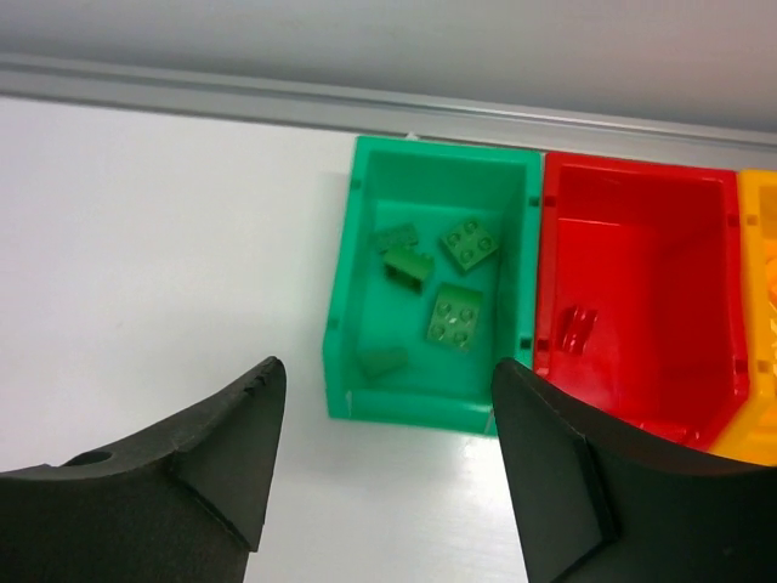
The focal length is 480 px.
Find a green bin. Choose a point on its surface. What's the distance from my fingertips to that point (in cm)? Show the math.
Where the fingertips would meet: at (388, 370), depth ≈ 14.9 cm
Green bin: at (425, 412), depth ≈ 30.2 cm
Forward = object depth - fingertip depth = 30.2 - 14.9 = 15.3 cm
Right of the fingertips ≈ 2.2 cm
Down from the fingertips ≈ 5.1 cm
Distance = √(forward² + right² + down²) = √(15.3² + 2.2² + 5.1²) = 16.3 cm
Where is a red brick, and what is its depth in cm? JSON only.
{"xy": [577, 326], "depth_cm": 34.0}
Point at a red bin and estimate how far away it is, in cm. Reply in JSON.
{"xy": [631, 196], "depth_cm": 32.2}
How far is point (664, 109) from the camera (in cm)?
41.0
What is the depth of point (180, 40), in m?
0.40
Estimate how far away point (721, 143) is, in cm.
40.6
